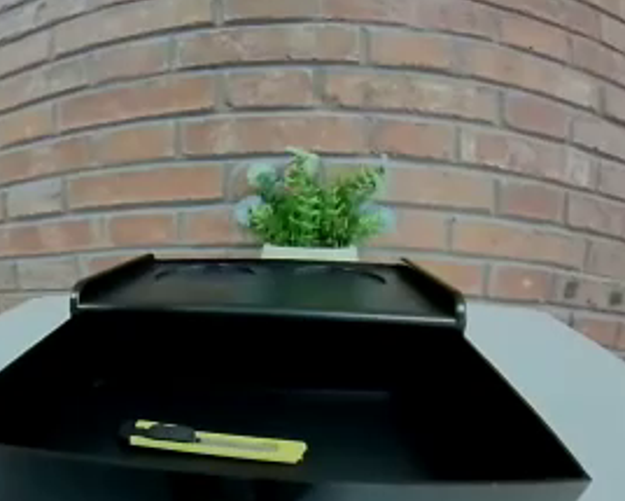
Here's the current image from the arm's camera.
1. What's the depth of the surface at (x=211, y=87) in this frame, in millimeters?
467mm.
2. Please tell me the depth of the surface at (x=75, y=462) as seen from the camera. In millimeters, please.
89mm.
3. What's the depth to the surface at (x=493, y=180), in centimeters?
51.4cm.
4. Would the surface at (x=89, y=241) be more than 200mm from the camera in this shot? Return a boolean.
True
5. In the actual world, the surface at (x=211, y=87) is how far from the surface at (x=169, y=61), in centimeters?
7.1cm.
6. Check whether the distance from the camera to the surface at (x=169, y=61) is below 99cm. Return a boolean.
True
